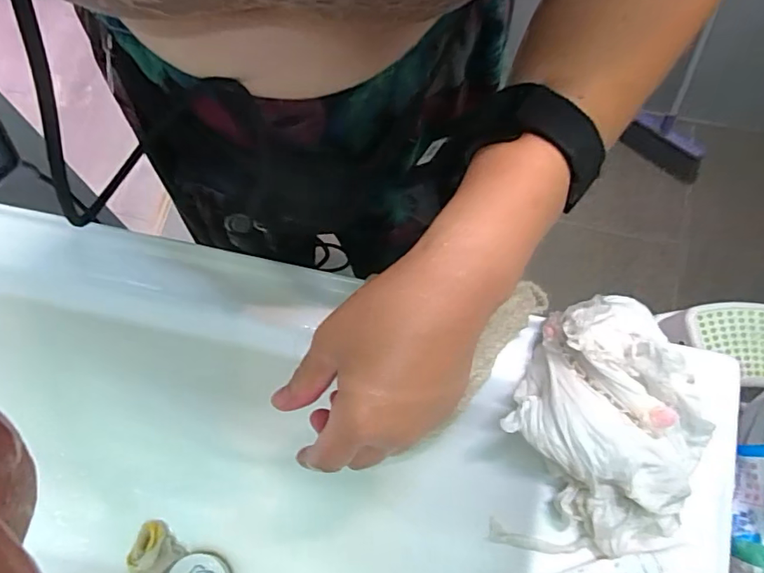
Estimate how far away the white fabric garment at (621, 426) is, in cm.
33.9
